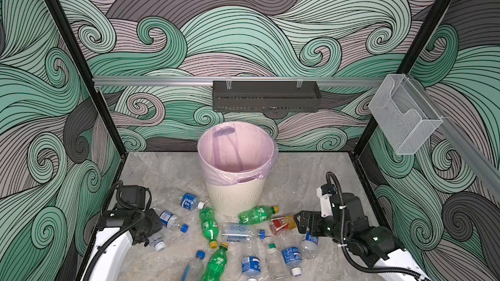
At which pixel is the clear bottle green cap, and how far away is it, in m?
(277, 269), 0.869 m
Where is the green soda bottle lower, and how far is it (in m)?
(216, 266), 0.812 m
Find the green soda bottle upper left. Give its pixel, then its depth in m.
(206, 213), 0.983 m
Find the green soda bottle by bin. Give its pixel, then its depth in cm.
(258, 214), 94.6 cm
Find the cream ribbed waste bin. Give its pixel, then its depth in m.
(229, 200), 0.905 m
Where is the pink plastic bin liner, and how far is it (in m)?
(230, 153), 1.023 m
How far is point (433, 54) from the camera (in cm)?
81.4
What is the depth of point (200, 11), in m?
0.803
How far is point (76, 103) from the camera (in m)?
0.909
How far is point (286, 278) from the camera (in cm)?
81.7
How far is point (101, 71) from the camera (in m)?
0.958
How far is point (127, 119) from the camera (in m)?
1.139
